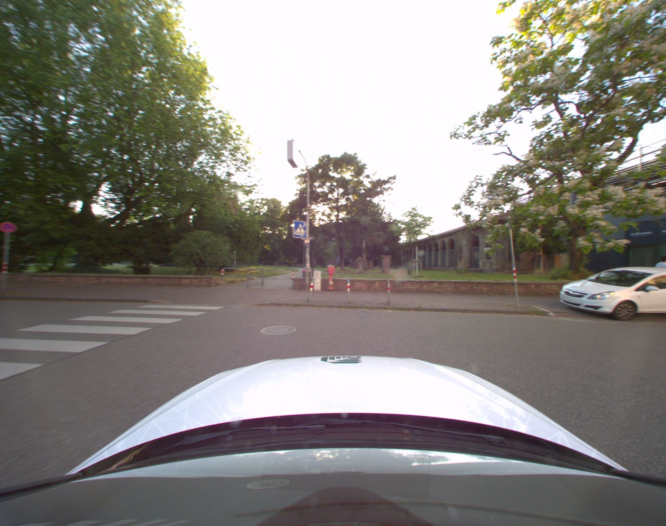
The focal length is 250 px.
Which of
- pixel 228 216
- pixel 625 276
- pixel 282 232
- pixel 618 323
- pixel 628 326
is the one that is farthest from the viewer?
pixel 282 232

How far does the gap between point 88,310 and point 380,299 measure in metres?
10.2

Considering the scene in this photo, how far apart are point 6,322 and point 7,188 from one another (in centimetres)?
1237

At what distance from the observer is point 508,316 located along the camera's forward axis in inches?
305

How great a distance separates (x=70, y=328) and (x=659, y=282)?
16.5m

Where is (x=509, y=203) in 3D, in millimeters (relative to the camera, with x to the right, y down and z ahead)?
(6539, -2172, 9463)

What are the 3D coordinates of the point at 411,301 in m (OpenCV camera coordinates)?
(2.90, 1.56, 9.81)

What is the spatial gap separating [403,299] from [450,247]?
38942 mm

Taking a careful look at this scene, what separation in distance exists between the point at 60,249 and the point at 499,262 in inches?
1684

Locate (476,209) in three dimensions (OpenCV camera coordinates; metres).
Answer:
(5.96, -2.21, 10.70)

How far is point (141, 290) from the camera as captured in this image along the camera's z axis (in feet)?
40.0

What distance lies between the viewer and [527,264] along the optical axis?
996 inches

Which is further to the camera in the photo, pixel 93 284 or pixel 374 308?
pixel 93 284

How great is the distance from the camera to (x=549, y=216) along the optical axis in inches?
333

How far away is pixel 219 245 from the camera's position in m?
15.4

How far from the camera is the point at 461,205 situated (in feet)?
37.3

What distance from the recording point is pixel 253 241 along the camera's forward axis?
2496cm

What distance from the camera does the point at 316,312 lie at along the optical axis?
787cm

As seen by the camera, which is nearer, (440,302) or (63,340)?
(63,340)

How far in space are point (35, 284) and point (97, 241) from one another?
4.57m

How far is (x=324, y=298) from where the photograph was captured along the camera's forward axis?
34.2ft

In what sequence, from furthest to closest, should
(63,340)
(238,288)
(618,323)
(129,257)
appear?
1. (129,257)
2. (238,288)
3. (618,323)
4. (63,340)

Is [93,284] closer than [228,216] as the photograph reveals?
Yes
